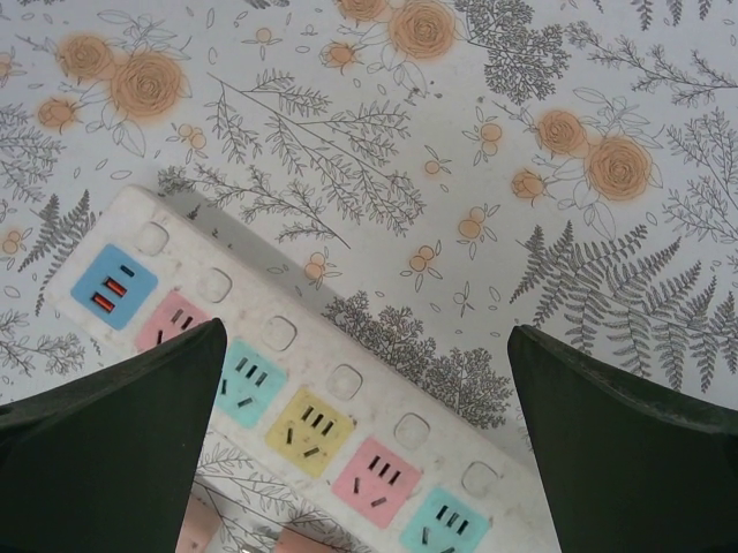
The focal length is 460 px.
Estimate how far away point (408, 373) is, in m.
0.26
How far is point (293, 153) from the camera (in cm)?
27.2
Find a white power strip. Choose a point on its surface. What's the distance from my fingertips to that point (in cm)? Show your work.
Where the fingertips would meet: pixel (365, 333), depth ≈ 14.9 cm
White power strip: pixel (334, 423), depth ≈ 22.9 cm
Ahead = object depth − fingertip depth = 22.9 − 14.9 = 8.0 cm
Right of the fingertips ≈ -1.7 cm
Down from the fingertips ≈ 5.6 cm
Straight-line distance = √(ahead² + right² + down²) = √(8.0² + (-1.7)² + 5.6²) = 9.9 cm
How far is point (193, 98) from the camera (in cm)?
27.4
